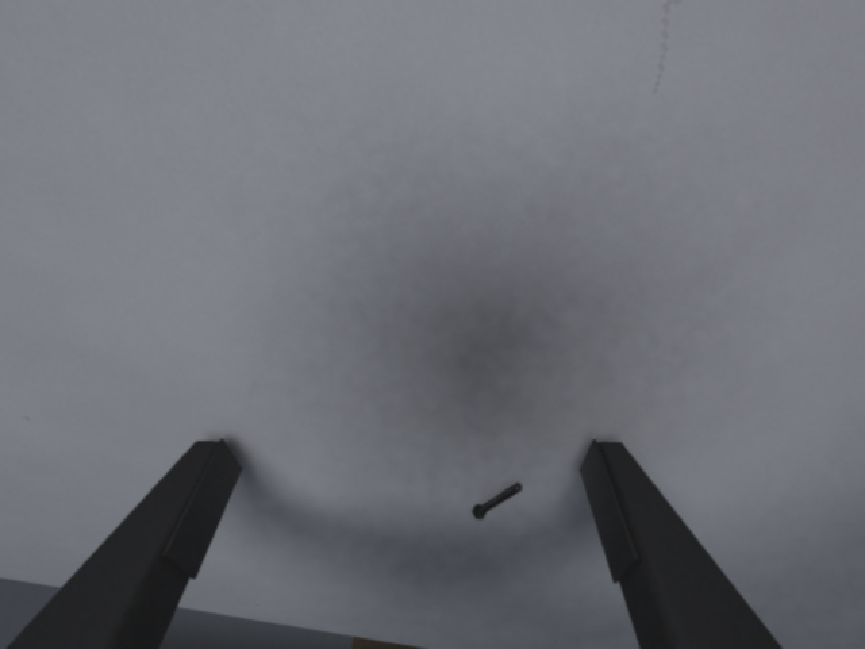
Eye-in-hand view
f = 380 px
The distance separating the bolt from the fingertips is 44 millimeters.
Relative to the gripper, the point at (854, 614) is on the right.
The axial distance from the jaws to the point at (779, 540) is 6 millimeters.
